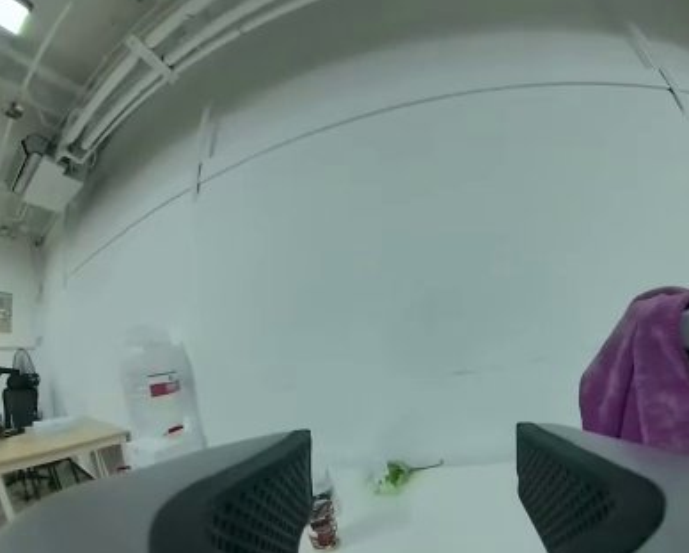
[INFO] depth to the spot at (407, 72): 108.0 cm
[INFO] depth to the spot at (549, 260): 70.0 cm
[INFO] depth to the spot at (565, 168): 72.3 cm
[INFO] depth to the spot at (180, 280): 144.6 cm
